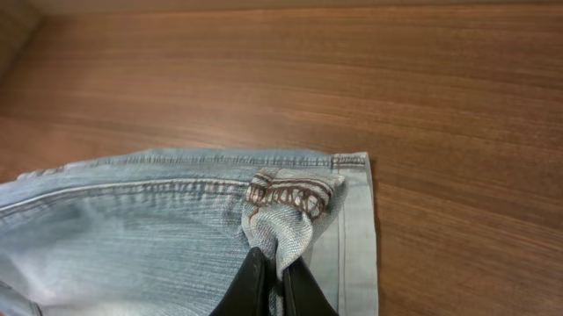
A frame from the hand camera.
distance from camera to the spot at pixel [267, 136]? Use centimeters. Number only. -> 34.6
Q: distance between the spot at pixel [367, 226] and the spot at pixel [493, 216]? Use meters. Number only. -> 0.104
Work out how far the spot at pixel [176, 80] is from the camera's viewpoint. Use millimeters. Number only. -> 443
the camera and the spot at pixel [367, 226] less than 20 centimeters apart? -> No.
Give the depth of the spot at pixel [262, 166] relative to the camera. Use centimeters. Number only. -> 32.9
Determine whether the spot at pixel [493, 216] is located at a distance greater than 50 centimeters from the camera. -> No.
